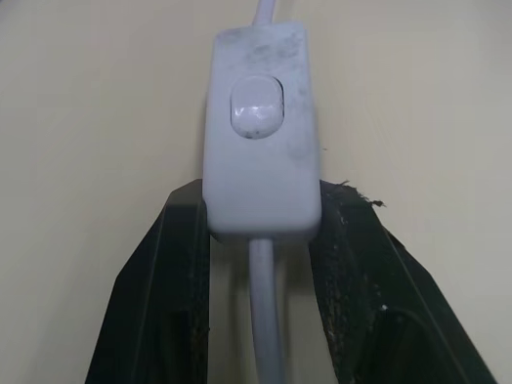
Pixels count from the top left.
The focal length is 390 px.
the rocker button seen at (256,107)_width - 1.2 centimetres.
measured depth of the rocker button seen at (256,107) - 8.4 centimetres.
